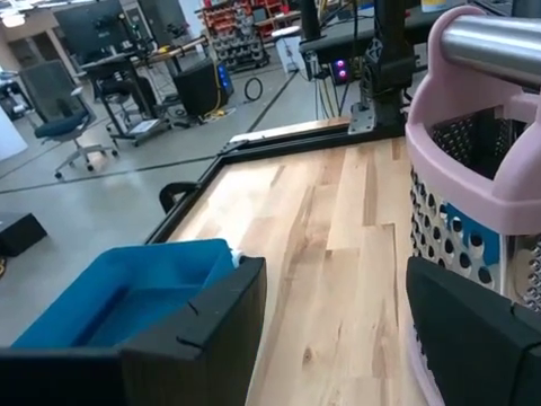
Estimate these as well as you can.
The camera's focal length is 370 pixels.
what's the real distance the surface at column 526, row 44 to the pink-topped grater seen at column 528, row 193
around 58 mm
what is distance of the pink-topped grater seen at column 528, row 193 to the camera
around 121 mm
Say the depth of the surface at column 147, row 142.
around 4535 mm
For the surface at column 2, row 161 and the surface at column 255, row 351, which is farther from the camera?
the surface at column 2, row 161
Which one is more distant from the lens: the surface at column 304, row 329 or the surface at column 526, row 44?
the surface at column 304, row 329
How far does the surface at column 140, row 171 lie from the point of view of this shot?
around 3712 mm
